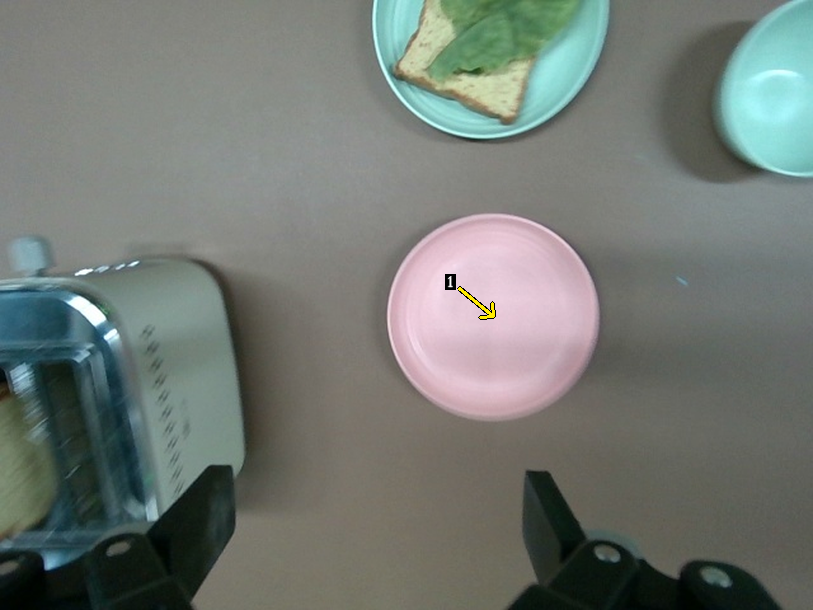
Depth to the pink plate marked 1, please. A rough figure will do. approx. 489 mm
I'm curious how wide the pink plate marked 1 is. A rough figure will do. approx. 205 mm
